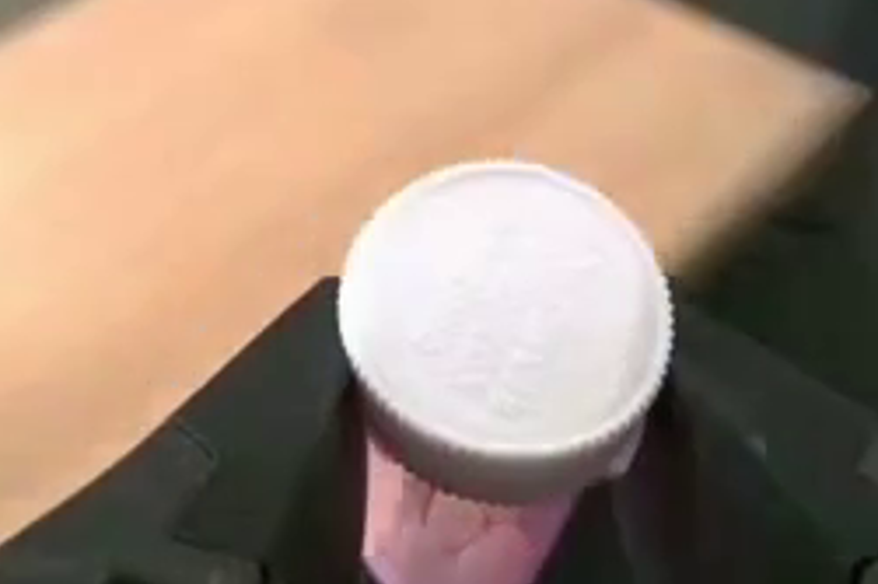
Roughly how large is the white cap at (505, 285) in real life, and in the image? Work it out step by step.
Actual size ≈ 2.7 cm
Edge pixels: (505, 162), (505, 501)
Apparent size = 501 − 162 = 339 px
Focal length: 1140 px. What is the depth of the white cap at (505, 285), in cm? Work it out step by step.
Distance from the camera = focal length × actual size ÷ apparent size = 1140 × 2.7 ÷ 339 = 9.1 cm
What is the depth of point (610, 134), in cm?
28.0
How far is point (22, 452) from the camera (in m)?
0.231
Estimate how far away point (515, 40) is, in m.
0.312
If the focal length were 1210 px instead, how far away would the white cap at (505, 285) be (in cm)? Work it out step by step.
Distance from the camera = focal length × actual size ÷ apparent size = 1210 × 2.7 ÷ 339 = 9.6 cm
